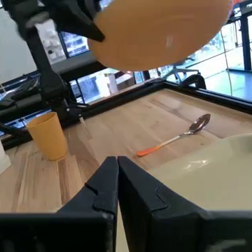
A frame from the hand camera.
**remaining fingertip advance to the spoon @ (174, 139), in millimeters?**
335

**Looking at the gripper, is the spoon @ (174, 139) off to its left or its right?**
right

